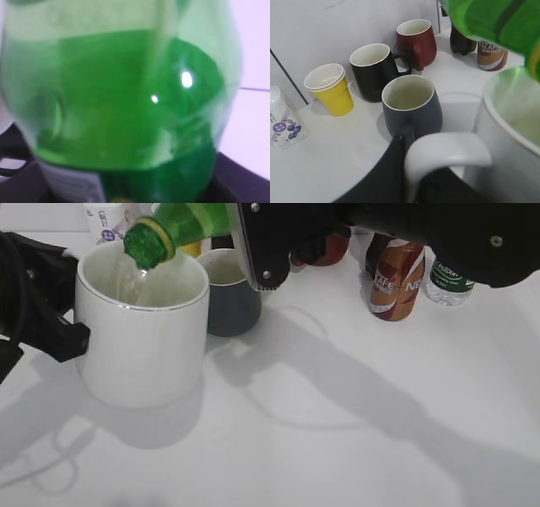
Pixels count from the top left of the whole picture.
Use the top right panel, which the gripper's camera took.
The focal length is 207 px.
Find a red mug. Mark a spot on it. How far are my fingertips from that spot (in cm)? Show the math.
Where the fingertips would meet: pixel (409, 155), depth ≈ 12.0 cm
Red mug: pixel (417, 42), depth ≈ 43.6 cm
Forward = object depth − fingertip depth = 43.6 − 12.0 = 31.6 cm
Right of the fingertips ≈ 2.4 cm
Down from the fingertips ≈ -14.4 cm
Straight-line distance = √(forward² + right² + down²) = √(31.6² + 2.4² + (-14.4)²) = 34.8 cm
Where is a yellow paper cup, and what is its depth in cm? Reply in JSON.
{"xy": [330, 88], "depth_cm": 35.8}
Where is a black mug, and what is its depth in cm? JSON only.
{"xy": [373, 69], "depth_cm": 37.7}
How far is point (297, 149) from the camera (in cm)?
36.8
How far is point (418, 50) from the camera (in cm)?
43.5
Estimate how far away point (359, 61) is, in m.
0.41
